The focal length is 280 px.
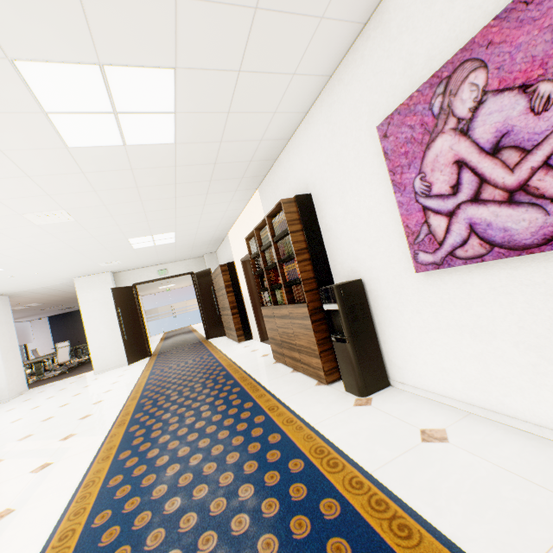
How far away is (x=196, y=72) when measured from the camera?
2162 mm

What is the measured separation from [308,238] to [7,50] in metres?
2.70

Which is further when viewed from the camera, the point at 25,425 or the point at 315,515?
the point at 25,425

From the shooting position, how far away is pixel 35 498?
2.32m

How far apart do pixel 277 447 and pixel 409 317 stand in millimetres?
1506

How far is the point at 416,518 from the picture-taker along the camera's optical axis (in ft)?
4.26

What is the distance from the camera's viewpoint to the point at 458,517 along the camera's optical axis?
126 centimetres

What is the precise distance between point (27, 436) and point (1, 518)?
7.98 ft

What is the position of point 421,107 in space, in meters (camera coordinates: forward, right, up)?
(1.80, 0.94, 1.10)

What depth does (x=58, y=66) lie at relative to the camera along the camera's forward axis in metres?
1.84

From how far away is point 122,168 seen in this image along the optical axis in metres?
3.24

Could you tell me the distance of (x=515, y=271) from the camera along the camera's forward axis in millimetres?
1568

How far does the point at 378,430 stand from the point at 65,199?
173 inches

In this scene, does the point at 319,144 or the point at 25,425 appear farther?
the point at 25,425

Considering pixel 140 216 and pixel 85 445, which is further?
pixel 140 216

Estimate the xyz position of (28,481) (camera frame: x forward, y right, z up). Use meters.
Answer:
(2.64, -2.37, -1.96)

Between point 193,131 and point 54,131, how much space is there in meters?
1.20

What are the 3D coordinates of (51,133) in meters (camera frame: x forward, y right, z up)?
(2.42, -1.97, 1.25)

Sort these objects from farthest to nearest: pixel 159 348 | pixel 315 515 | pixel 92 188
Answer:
pixel 159 348 > pixel 92 188 > pixel 315 515

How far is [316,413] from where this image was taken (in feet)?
8.39

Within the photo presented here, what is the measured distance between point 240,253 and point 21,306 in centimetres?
1055

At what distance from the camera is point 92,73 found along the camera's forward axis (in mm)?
1953

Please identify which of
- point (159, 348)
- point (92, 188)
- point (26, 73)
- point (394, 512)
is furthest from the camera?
point (159, 348)
